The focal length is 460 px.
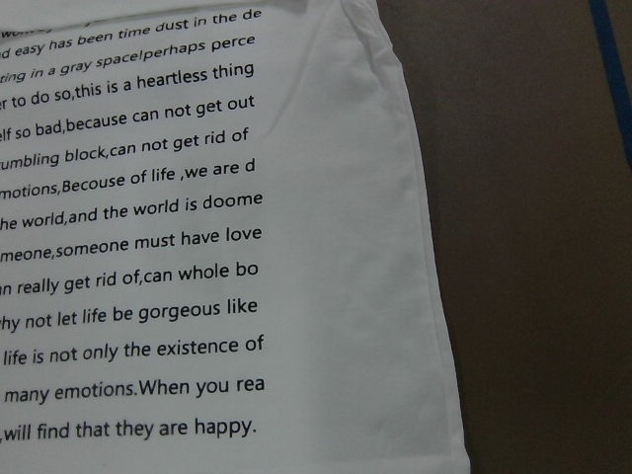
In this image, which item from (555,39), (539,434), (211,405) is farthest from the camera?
(555,39)

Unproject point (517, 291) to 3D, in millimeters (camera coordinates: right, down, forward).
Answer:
(112, 31, 255)

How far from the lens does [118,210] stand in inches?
11.81

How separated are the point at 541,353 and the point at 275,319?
148mm

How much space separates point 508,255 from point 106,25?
12.67 inches

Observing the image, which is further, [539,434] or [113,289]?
[113,289]

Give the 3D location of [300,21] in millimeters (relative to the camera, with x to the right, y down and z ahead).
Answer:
(-11, -146, 311)

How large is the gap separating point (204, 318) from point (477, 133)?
0.656 ft

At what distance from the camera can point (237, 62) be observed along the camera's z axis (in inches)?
12.23

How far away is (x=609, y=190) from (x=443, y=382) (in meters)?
0.14

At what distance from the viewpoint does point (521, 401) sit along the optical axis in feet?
0.79

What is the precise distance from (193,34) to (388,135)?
0.16 meters

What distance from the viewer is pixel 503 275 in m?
0.26

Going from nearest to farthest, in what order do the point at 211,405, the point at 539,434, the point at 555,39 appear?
the point at 539,434
the point at 211,405
the point at 555,39

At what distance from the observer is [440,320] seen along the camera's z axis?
25.6 cm

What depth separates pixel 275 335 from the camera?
26.7 centimetres

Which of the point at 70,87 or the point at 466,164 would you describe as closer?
the point at 466,164

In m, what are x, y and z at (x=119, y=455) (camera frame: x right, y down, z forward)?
(-0.114, 0.128, 0.264)

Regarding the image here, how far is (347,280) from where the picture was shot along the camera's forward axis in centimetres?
26.8

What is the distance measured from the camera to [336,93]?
0.30 m

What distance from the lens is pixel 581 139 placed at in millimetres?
269

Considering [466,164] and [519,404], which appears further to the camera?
[466,164]

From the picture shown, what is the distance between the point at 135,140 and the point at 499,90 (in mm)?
239
